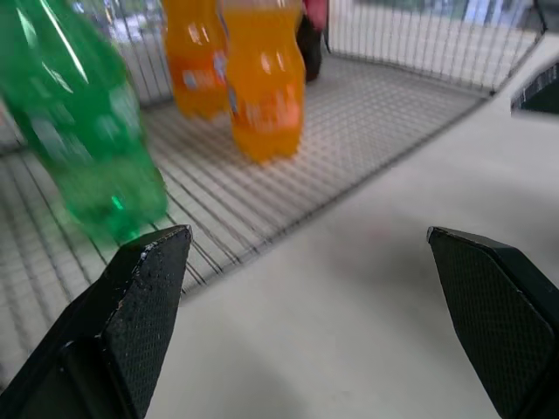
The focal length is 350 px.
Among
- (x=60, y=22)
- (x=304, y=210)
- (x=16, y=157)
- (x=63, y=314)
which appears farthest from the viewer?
(x=16, y=157)

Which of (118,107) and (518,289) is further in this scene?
(118,107)

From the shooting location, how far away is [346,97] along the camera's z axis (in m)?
0.390

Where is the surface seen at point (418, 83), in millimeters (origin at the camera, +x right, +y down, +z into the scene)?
(168, -154, 411)

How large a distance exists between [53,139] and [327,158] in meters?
0.197

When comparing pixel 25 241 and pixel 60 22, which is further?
pixel 25 241

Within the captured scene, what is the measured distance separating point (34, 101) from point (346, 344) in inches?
7.47

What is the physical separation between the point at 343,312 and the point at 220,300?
0.065 m

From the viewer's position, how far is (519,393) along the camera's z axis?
0.208 ft

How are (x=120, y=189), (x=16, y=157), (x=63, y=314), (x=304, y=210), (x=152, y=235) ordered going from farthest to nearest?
(x=16, y=157)
(x=304, y=210)
(x=120, y=189)
(x=152, y=235)
(x=63, y=314)

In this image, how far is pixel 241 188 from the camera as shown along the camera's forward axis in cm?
26.7

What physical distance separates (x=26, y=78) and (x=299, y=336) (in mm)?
180

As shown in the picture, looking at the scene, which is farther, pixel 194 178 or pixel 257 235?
pixel 194 178

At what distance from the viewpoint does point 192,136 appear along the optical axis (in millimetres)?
334

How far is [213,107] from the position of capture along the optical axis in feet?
1.142

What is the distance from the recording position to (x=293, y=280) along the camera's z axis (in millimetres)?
193

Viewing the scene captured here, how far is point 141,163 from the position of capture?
0.689ft

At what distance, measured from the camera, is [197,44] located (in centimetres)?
30.6

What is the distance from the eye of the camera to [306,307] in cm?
17.9

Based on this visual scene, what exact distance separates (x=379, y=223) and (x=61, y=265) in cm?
20.2

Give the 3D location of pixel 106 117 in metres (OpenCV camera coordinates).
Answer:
(-0.090, -0.049, 0.178)

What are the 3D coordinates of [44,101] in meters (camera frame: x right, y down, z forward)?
(-0.113, -0.053, 0.164)

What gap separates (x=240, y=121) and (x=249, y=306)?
0.492ft
